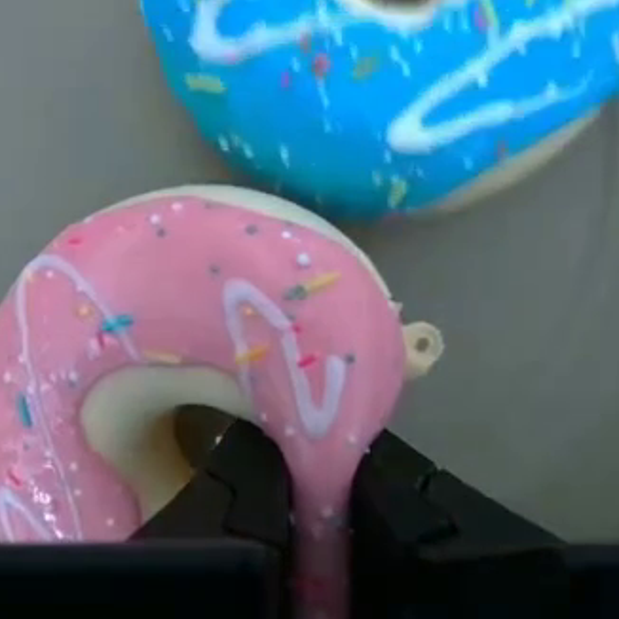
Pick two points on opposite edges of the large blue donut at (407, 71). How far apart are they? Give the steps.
Physical size: about 3.2 cm
Edge pixels: (405, 2), (405, 211)
Size in the image = 211 - 2 = 209 px
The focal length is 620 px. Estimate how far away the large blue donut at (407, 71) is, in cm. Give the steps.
Depth = focal length * physical size / size in the image = 620 * 3.2 / 209 = 9.5 cm
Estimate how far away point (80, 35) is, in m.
0.118
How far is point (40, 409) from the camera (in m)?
0.093
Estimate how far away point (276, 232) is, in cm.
8.3
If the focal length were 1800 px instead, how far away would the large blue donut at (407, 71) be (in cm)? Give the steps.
Depth = focal length * physical size / size in the image = 1800 * 3.2 / 209 = 27.6 cm
